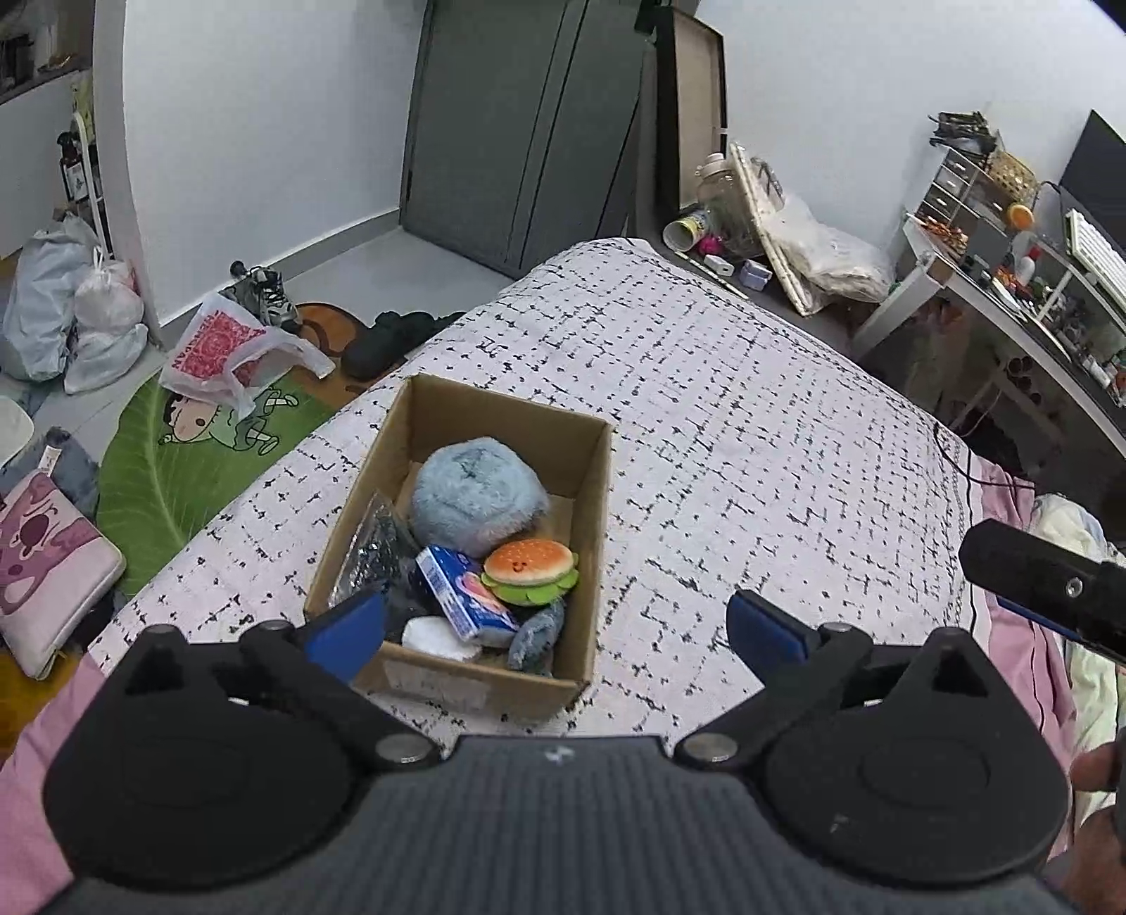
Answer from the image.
From this view, does the fluffy pale-blue plush ball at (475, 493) appear narrower than 4.2 centimetres?
Options: Yes | No
No
To be placed on the burger plush, does the cardboard box at (431, 414) have to go down or up in the frame?
Options: down | up
down
